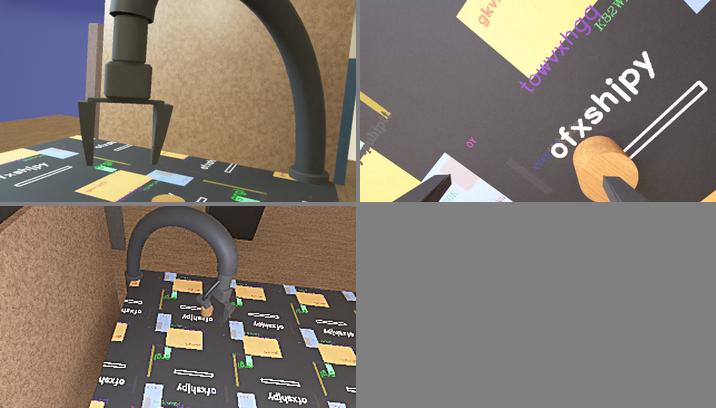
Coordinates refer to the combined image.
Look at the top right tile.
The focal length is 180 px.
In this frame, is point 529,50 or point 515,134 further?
point 515,134

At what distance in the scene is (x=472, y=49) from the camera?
0.558 ft

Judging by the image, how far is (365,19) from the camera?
16.7 cm

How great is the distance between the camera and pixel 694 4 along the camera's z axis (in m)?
0.156

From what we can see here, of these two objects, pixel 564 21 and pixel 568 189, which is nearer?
pixel 564 21

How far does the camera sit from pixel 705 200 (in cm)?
20.0

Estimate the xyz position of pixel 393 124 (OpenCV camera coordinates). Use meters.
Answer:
(-0.154, 0.025, 0.191)

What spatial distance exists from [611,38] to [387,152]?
264 mm

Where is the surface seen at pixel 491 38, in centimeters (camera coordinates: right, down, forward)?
(-4.4, -5.9, 16.7)

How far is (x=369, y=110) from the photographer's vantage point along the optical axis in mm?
188

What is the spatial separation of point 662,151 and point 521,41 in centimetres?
18.3

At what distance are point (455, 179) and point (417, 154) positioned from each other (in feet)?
0.165

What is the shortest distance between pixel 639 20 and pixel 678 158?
14.9 centimetres

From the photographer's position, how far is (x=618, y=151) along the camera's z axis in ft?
0.518

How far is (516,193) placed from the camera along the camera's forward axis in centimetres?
20.6

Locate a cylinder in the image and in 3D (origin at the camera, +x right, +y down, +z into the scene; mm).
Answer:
(600, 163), at (55, 54, 156)

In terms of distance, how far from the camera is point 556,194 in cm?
20.5

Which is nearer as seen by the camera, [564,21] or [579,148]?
[564,21]
